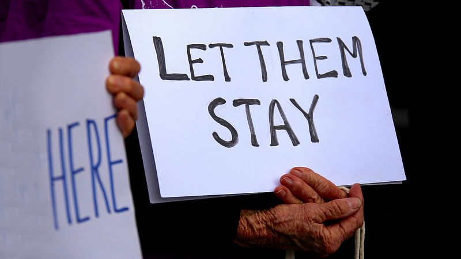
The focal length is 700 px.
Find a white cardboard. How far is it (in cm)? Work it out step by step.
Position in the image: (263, 163)
Opposite edges: (141, 83), (390, 113)
Size in pixels = sqrt((390 - 141)^2 + (113 - 83)^2) = 251 px
Real size ≈ 30.0 cm
Depth = focal length * real size / size in pixels = 700 * 30.0 / 251 = 83.7 cm
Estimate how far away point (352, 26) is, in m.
0.922
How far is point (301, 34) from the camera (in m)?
0.887
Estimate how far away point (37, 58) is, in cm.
60.3
